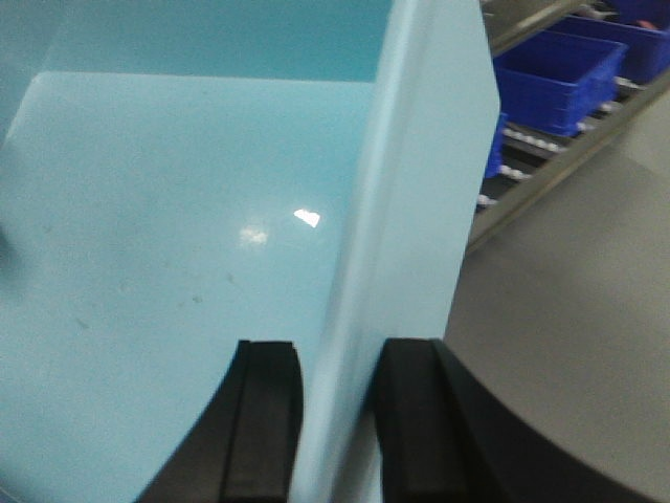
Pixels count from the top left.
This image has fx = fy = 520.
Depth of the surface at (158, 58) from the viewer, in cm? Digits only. 24.2
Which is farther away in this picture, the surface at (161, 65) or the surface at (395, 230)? surface at (161, 65)
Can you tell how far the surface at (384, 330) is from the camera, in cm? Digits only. 11.9
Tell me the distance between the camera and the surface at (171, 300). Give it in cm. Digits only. 21.6
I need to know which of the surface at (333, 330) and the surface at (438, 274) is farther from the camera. surface at (438, 274)
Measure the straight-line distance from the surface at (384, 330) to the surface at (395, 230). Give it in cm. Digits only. 2.3
